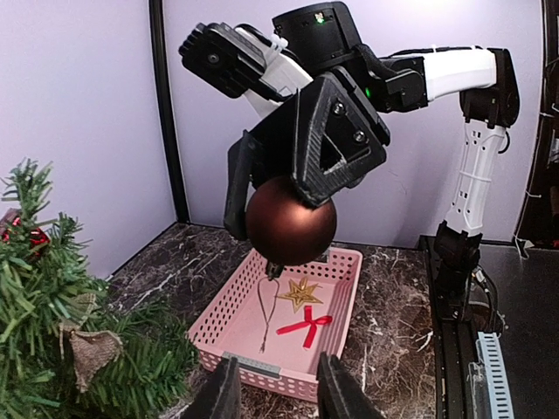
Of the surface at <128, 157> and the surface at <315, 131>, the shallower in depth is the surface at <315, 131>.
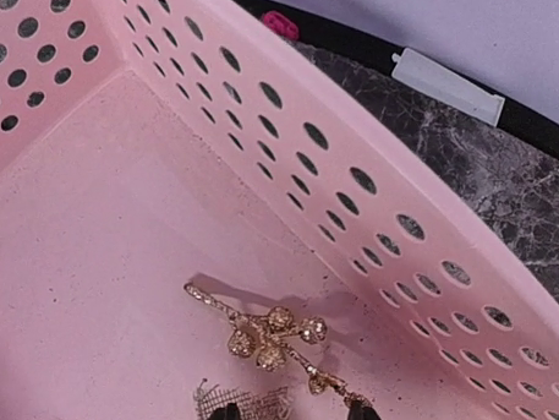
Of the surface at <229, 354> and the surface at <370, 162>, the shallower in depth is the surface at <370, 162>.
